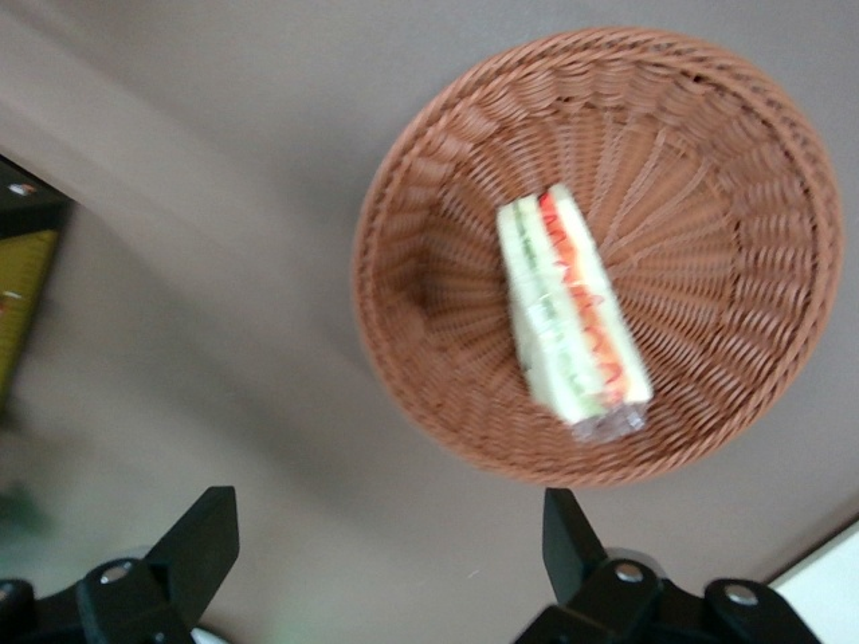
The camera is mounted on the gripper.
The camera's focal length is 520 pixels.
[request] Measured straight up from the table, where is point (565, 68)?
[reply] Approx. 4.2 cm
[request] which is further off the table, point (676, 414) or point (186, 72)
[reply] Point (676, 414)
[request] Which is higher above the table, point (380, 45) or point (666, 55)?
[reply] Point (666, 55)
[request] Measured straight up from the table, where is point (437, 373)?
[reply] Approx. 2.7 cm
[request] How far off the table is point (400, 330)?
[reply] Approx. 3.5 cm
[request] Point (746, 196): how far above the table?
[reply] Approx. 1.7 cm
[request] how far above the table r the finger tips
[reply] Approx. 24.0 cm
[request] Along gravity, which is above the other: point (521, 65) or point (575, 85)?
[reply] Point (521, 65)
